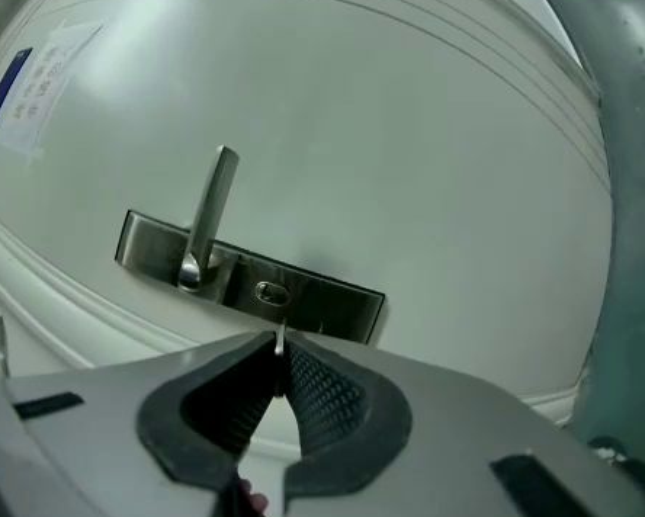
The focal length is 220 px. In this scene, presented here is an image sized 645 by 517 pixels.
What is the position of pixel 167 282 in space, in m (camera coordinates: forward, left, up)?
(0.214, 0.174, -0.032)

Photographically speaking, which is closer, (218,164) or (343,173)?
(218,164)

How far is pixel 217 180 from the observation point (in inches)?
6.33

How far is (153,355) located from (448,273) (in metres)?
0.388

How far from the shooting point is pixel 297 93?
0.231 metres

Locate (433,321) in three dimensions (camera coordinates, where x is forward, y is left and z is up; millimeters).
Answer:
(282, -147, -85)

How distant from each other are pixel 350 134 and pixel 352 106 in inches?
1.62

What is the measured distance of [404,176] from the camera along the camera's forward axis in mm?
261

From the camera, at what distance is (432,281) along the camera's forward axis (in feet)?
0.908

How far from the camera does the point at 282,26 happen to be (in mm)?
217

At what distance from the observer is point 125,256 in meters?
0.203

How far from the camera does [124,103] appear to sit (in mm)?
187

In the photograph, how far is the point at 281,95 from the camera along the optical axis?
22.8 cm

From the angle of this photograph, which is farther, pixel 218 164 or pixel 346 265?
pixel 346 265

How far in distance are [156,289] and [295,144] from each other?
0.246m

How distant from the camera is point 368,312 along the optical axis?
255 mm

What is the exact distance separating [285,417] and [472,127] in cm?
47.9

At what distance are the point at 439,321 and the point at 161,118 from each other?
455mm

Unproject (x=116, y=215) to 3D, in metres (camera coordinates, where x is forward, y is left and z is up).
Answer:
(0.203, 0.259, 0.048)

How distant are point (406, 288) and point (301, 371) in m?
0.208
